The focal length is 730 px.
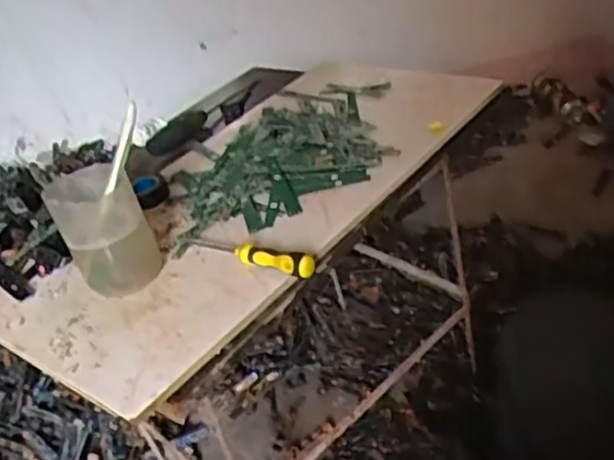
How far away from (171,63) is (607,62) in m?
0.897

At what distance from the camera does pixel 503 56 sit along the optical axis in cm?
139.5

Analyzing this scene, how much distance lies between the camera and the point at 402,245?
1215 millimetres

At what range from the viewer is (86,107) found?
1628 mm

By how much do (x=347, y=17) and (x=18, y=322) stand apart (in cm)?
101.2

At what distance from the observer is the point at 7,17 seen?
1.509 metres

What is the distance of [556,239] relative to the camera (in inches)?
47.85

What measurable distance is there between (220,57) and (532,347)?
1.205 meters

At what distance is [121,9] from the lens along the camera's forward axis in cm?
152.9

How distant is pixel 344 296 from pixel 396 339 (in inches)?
5.04

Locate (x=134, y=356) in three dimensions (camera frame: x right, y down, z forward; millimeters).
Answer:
(-141, 104, 604)

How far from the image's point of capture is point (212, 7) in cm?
152.4

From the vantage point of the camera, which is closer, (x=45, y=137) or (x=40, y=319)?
(x=40, y=319)

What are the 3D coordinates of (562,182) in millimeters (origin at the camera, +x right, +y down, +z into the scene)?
(474, -88, 1324)

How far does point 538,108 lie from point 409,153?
0.692 m

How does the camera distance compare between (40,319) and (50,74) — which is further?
(50,74)

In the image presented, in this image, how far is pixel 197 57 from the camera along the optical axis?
5.178 feet

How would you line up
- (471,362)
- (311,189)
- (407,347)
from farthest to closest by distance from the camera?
(407,347) → (471,362) → (311,189)

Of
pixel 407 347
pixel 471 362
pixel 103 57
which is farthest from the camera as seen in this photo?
pixel 103 57

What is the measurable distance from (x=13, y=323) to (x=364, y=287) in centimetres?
64.3

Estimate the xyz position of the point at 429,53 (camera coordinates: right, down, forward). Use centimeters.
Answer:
(25.6, -36.9, 150.7)

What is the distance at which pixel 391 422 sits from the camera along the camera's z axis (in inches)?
39.60
